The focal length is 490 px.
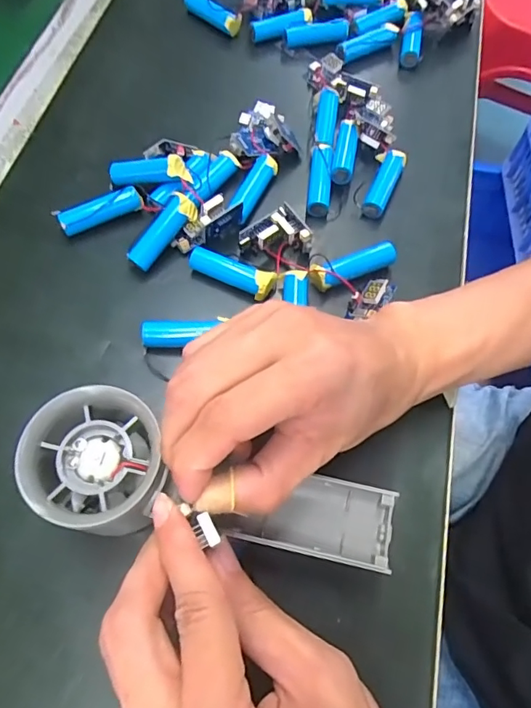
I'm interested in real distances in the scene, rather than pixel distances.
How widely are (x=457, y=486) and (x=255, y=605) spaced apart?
287mm

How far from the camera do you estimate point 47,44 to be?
1.255ft

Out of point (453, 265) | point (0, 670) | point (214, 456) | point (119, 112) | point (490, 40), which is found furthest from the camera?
point (490, 40)

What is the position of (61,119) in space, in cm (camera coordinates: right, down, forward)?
(-14.9, -17.1, 35.9)

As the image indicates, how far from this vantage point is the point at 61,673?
8.36 inches

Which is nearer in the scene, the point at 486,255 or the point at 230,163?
the point at 230,163

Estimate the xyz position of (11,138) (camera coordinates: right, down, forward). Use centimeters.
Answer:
(-17.6, -15.0, 34.2)

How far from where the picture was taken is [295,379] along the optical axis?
173 millimetres

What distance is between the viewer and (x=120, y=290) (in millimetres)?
299

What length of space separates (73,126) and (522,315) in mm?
326

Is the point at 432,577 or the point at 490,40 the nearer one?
the point at 432,577

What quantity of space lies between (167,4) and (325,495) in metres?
0.413

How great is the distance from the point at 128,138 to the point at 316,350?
10.39 inches

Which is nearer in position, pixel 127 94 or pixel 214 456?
pixel 214 456

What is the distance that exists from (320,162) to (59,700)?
0.323 metres

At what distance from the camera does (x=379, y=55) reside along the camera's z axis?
1.265 feet

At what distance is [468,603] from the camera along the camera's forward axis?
0.356 meters

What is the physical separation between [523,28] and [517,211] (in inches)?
13.22

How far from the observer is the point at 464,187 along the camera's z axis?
0.332 m

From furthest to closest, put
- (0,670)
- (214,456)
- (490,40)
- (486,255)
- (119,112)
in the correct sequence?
(486,255) → (490,40) → (119,112) → (0,670) → (214,456)

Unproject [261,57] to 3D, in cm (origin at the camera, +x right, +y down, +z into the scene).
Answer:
(-0.3, -23.2, 38.6)

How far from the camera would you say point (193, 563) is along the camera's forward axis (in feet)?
0.563

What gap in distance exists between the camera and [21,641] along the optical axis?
0.711ft
